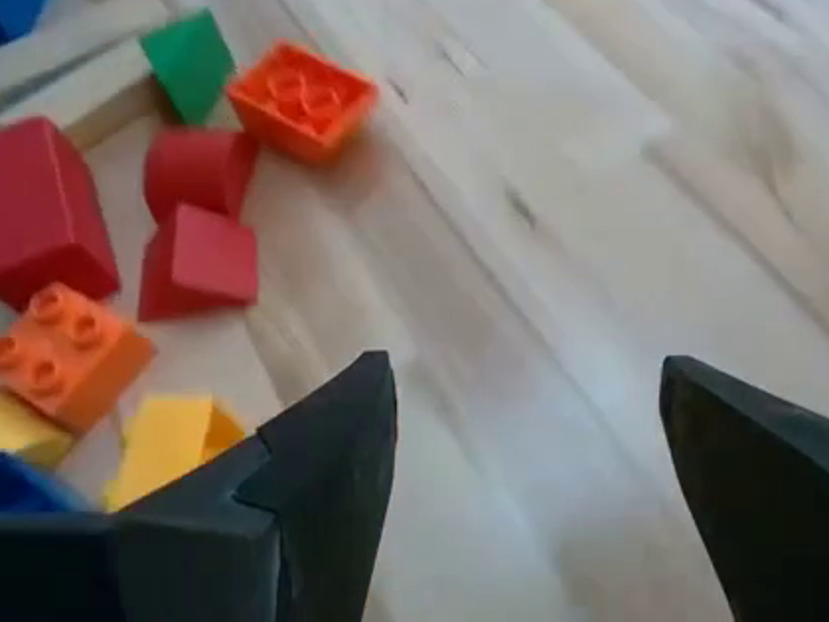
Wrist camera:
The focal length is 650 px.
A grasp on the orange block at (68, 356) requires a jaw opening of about 36 mm.
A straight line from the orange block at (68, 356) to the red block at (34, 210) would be 49 mm long.
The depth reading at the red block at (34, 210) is 198 mm.
